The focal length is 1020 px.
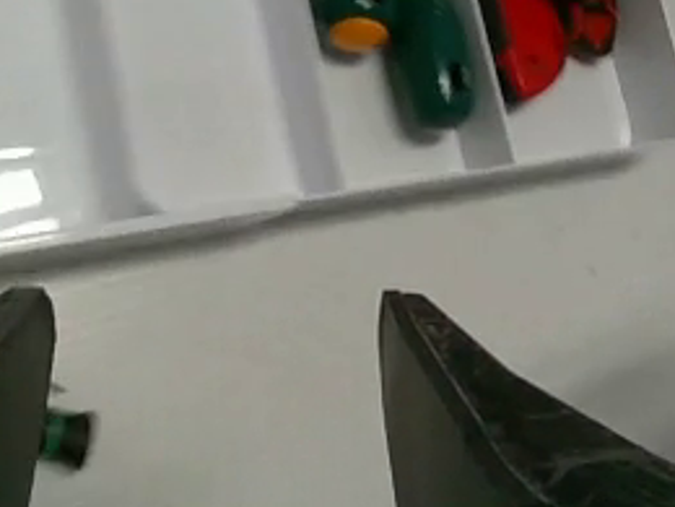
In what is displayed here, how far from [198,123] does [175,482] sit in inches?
5.11

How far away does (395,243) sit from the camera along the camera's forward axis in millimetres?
416

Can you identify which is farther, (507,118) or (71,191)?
(507,118)

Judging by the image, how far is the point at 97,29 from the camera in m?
0.358

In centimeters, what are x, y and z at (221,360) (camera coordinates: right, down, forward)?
(-4.2, 3.8, 37.1)

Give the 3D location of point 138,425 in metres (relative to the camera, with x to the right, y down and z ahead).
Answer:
(-0.069, 0.059, 0.353)

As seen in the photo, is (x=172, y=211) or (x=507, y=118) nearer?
(x=172, y=211)

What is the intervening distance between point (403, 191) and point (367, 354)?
65mm

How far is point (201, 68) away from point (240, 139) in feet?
0.100

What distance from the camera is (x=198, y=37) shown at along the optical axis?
1.257 ft

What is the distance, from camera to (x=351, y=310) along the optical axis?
0.401m

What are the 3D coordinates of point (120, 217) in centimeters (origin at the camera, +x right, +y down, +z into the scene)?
(-7.6, -1.3, 35.4)

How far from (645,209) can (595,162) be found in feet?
0.132

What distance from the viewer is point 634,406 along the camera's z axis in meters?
0.462

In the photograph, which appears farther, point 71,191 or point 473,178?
point 473,178

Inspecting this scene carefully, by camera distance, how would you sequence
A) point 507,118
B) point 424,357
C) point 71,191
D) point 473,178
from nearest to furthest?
point 424,357 → point 71,191 → point 473,178 → point 507,118

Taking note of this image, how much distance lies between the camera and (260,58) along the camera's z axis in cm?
39.5

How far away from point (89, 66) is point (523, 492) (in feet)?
1.014

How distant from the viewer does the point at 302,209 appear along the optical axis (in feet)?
1.285

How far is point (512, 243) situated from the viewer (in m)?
0.445

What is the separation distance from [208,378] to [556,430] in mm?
283

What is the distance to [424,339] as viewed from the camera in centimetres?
12.2

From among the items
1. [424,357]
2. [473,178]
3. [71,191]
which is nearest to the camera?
[424,357]
